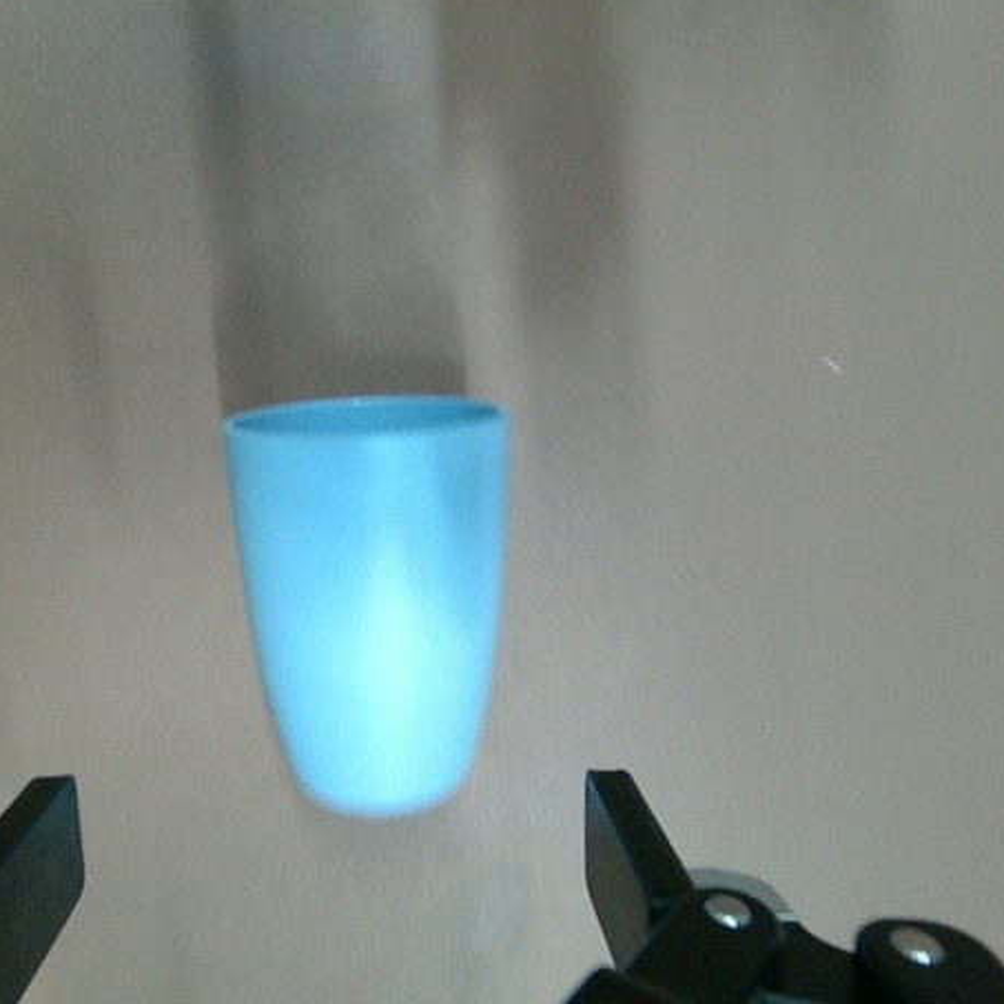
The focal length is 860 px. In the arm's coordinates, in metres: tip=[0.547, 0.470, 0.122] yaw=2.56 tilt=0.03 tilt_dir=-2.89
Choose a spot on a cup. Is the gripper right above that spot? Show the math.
Cup: pixel (371, 592)
Spot straight below the gripper: (342, 679)
Offset right in the picture ≈ 0.007 m
Offset up in the picture ≈ 0.025 m
Picture right, in the arm's axes = (cos(yaw), sin(yaw)) = (cos(2.56), sin(2.56)) = (-0.836, 0.549)
Picture up, in the arm's axes = (-sin(yaw), cos(yaw)) = (-0.549, -0.836)
Move = offset right × picture right + offset up × picture up = 0.007 × (-0.836, 0.549) + 0.025 × (-0.549, -0.836) = (-0.020, -0.017) m
Goal = tip + move = (0.547, 0.470) + (-0.020, -0.017) = (0.527, 0.453) m
Length of the move = √((-0.020)² + (-0.017)²) = 0.026 m
Lined up (within 0.02 m)? 0.026 ≥ 0.02, so no
